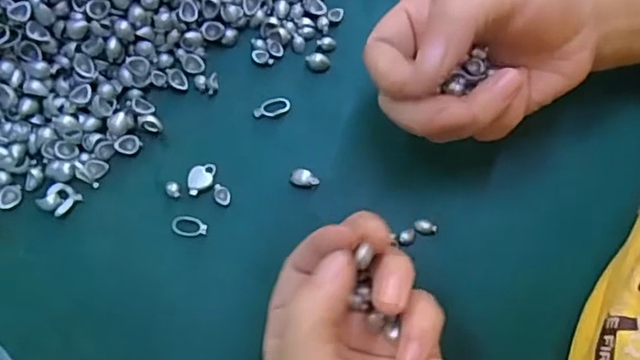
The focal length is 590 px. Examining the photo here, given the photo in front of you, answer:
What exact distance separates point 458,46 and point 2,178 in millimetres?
237

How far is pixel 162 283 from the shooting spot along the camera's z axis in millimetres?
297

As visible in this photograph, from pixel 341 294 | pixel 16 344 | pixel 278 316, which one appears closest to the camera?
pixel 341 294

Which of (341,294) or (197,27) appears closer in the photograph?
(341,294)

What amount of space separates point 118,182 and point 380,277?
155 mm

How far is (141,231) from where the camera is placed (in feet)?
0.995

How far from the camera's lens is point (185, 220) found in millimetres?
305

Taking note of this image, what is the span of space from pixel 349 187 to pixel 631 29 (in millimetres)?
153

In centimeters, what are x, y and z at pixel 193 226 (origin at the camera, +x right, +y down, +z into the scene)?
(-6.5, 2.4, 30.5)

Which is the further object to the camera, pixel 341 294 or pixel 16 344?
pixel 16 344

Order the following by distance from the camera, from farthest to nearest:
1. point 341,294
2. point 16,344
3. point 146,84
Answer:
1. point 146,84
2. point 16,344
3. point 341,294

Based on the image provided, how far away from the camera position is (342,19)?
1.105 ft

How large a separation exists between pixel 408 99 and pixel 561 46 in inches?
2.91

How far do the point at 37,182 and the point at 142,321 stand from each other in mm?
91

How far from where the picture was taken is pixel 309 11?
13.20 inches

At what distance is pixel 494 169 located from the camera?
0.318 meters

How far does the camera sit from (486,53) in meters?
0.273

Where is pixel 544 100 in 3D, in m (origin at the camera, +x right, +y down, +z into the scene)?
(0.107, -0.038, 0.283)

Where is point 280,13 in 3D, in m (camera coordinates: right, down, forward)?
(-0.022, -0.094, 0.333)

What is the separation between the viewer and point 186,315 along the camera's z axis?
0.969ft

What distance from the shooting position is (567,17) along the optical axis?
253 millimetres

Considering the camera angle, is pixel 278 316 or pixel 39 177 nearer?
pixel 278 316

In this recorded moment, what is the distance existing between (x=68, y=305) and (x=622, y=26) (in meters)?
0.295
